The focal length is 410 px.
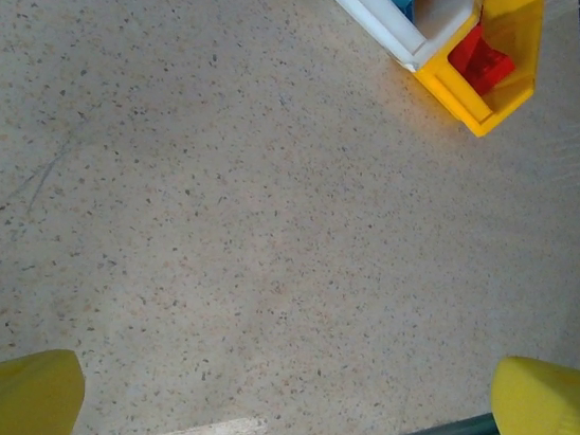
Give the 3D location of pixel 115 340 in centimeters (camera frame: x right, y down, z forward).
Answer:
(-10.5, 7.4, 24.3)

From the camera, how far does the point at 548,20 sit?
68.6cm

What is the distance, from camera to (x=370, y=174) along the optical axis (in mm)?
391

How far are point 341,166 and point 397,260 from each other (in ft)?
0.356

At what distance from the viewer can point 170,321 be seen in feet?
0.865

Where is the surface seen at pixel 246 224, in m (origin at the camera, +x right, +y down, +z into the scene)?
(-0.033, 0.006, 0.305)

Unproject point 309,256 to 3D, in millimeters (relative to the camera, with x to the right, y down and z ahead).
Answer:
(16, 32, 336)

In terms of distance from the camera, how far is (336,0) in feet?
1.243

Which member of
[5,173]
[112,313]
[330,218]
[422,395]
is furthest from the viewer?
[422,395]

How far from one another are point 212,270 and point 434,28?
0.310 metres

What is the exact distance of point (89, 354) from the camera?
0.233 metres

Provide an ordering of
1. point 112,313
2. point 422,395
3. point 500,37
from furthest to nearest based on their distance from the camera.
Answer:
point 500,37
point 422,395
point 112,313

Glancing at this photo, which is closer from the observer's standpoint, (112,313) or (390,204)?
(112,313)

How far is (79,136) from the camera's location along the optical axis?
245 millimetres

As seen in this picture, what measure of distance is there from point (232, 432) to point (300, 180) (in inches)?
7.66

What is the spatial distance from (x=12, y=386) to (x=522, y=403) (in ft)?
0.316

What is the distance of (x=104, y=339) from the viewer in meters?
0.239

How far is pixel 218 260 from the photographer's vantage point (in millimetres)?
289

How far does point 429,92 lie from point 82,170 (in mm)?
372

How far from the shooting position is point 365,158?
389 millimetres

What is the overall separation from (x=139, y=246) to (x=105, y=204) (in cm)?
3.3

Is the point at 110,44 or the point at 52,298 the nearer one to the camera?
the point at 52,298

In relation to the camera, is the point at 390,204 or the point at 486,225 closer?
the point at 390,204
